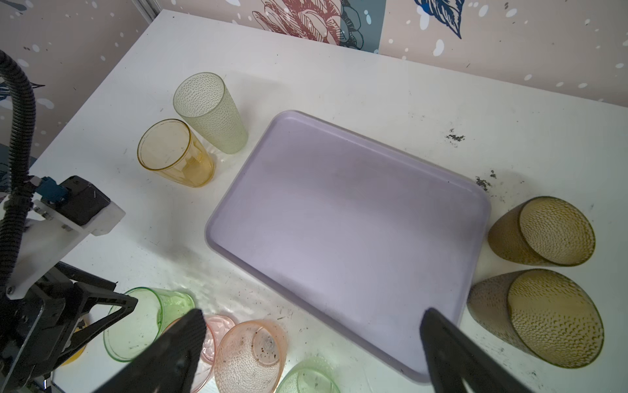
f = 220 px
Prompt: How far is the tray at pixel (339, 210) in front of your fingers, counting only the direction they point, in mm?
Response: 243 millimeters

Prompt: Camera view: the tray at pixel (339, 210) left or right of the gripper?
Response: right

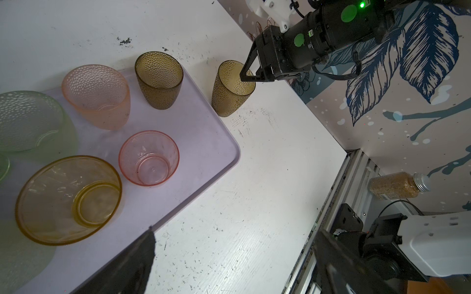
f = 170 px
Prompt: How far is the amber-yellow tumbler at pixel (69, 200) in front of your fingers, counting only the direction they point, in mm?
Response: 108 millimeters

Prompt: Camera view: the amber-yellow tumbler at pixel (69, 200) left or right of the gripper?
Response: left

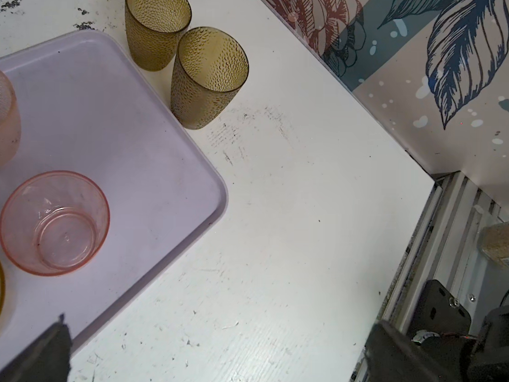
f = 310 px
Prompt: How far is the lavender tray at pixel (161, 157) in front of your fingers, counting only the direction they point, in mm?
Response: 260 millimeters

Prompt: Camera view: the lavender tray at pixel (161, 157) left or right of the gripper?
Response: left

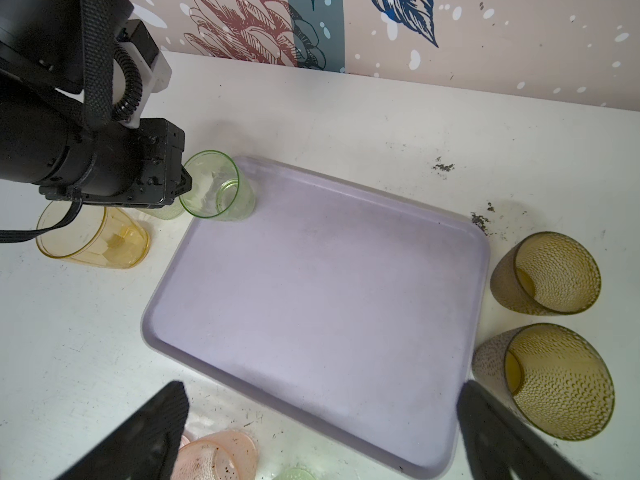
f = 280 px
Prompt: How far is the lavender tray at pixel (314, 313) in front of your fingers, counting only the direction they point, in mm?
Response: 201 millimeters

